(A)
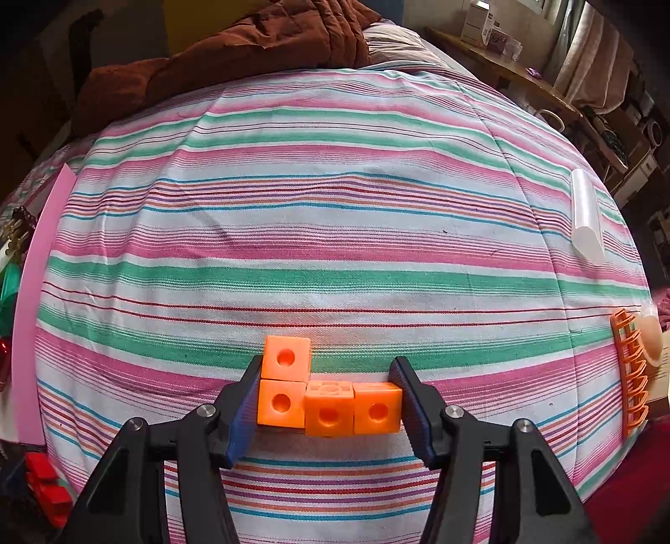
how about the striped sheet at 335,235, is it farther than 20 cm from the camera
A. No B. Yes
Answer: A
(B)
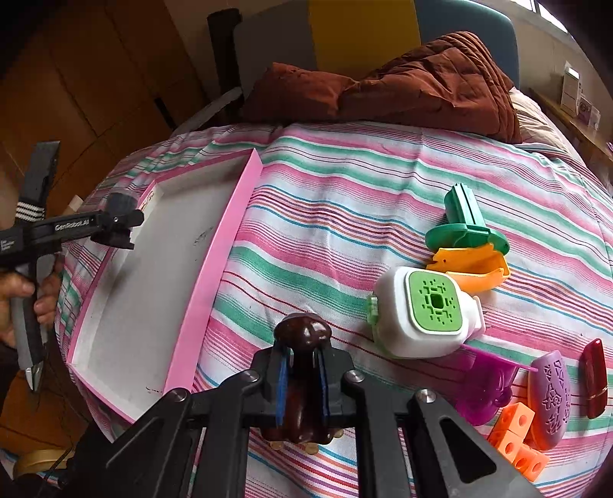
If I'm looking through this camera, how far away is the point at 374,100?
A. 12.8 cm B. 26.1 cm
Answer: B
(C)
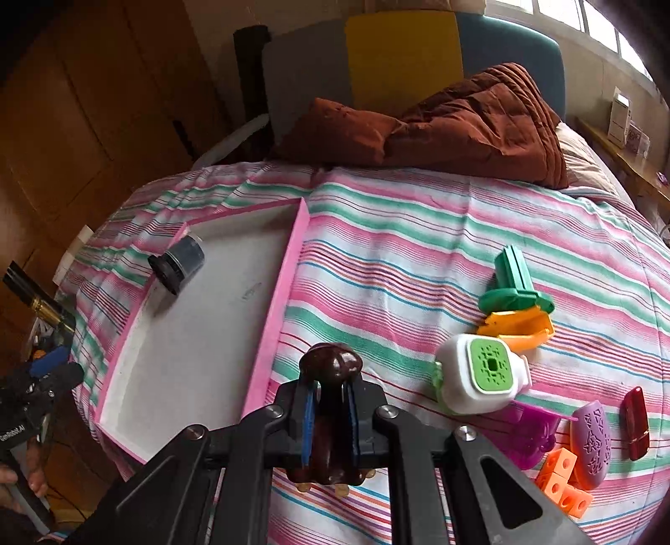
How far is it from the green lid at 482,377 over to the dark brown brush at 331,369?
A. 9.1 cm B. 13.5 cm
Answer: A
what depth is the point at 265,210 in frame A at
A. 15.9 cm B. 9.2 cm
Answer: A
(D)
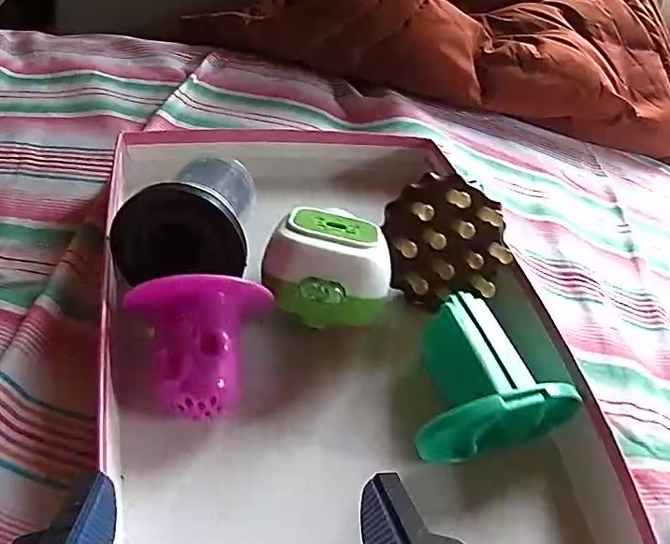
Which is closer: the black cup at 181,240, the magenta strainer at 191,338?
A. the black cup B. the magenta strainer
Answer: B
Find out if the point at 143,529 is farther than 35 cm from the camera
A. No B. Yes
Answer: A
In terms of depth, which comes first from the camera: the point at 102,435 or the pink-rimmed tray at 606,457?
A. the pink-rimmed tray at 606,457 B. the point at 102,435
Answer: B
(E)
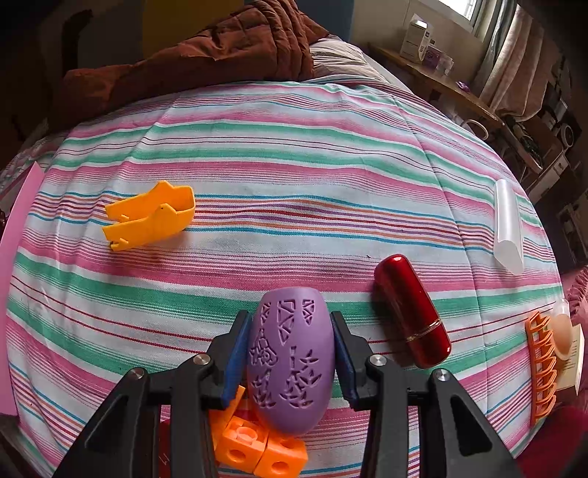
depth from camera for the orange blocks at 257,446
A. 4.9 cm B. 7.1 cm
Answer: B
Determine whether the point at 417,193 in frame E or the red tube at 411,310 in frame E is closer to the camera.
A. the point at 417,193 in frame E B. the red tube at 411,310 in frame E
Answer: B
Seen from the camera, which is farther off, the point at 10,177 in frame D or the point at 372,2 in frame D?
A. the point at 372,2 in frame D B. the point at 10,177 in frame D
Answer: A
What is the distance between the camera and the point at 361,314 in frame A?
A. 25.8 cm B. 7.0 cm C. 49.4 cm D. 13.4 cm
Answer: D
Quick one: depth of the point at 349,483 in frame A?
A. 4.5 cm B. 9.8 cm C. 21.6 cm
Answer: B
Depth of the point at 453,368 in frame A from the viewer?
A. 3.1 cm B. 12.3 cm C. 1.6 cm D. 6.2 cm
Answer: B
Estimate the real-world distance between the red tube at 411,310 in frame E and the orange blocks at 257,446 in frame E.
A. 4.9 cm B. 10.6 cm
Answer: B
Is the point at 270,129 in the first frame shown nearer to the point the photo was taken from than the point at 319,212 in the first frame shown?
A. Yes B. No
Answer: B
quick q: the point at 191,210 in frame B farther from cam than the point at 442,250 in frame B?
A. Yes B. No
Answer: A
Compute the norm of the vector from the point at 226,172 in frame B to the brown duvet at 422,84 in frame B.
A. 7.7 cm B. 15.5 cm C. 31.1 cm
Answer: C
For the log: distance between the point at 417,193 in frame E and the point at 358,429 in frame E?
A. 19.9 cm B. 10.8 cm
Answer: A
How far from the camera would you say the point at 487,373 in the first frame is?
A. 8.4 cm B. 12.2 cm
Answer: B
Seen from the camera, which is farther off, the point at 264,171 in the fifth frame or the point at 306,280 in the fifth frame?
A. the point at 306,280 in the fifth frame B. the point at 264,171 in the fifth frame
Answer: B
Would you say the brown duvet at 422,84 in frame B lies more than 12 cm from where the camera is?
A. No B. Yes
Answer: B
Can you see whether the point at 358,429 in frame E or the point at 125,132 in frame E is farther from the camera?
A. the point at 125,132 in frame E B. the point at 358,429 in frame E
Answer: A
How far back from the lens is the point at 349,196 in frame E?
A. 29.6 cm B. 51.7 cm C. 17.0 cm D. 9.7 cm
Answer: C
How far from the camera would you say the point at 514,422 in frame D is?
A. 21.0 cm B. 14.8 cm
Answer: A
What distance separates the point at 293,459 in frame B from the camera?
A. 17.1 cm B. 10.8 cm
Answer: B
